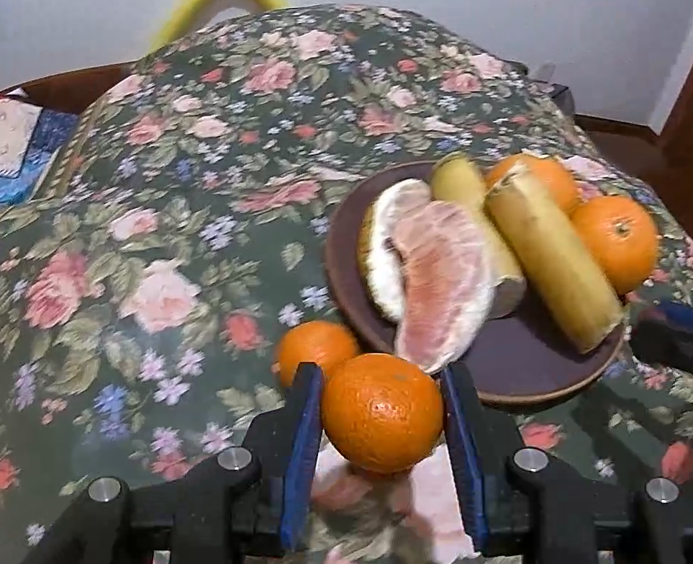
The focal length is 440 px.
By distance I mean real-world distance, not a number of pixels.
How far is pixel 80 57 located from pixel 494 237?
1511 mm

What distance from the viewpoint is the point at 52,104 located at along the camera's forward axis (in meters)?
0.692

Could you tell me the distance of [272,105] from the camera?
0.470 metres

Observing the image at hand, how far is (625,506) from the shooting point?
0.202ft

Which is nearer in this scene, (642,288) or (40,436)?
(40,436)

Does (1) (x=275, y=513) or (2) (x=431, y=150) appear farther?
(2) (x=431, y=150)

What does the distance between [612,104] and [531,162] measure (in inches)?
81.48

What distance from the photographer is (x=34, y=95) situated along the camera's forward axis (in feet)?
2.197

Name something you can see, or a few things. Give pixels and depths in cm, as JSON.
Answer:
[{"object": "round table", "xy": [111, 203], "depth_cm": 27.9}, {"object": "dark plate", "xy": [522, 369], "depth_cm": 21.7}]

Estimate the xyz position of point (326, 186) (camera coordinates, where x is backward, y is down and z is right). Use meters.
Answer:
(-0.323, -0.071, -0.015)

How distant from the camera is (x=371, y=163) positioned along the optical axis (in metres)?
0.404

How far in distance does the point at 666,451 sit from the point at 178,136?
1.558 ft

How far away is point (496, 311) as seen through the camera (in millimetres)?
240

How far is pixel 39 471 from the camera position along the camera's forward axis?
0.485ft

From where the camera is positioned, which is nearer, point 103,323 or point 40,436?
point 40,436

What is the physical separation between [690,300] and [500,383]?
21.7cm

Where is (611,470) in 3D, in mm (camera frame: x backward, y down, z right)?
(-178, 97, 130)

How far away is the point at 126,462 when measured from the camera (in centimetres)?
16.0
